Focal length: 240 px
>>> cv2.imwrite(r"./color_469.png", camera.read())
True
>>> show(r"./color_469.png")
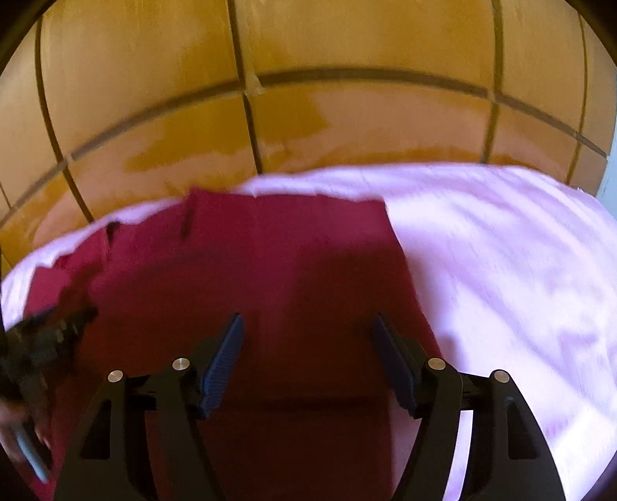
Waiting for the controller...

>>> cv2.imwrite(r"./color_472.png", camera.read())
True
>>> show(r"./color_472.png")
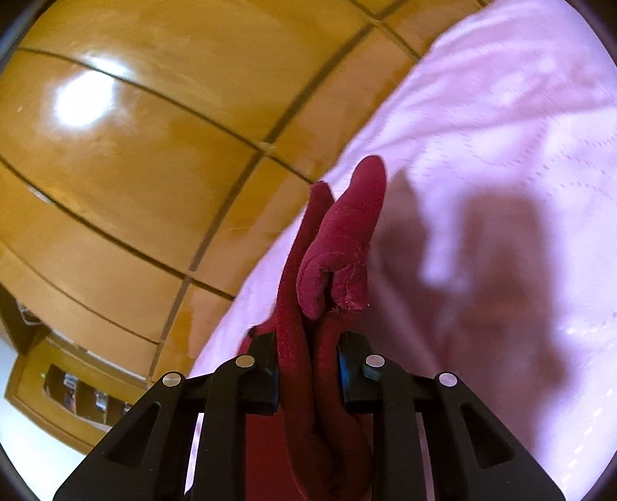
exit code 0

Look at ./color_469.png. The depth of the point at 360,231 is 17.5 centimetres.
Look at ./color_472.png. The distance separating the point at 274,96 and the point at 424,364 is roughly 47.1 centimetres.
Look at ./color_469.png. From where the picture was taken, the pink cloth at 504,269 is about 16.0 centimetres away.
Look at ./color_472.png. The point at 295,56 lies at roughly 34.6 centimetres from the camera.
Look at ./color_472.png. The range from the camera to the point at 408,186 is 23.8 centimetres.
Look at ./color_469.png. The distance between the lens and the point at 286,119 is 28.7 centimetres.
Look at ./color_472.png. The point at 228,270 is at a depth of 60.7 centimetres.
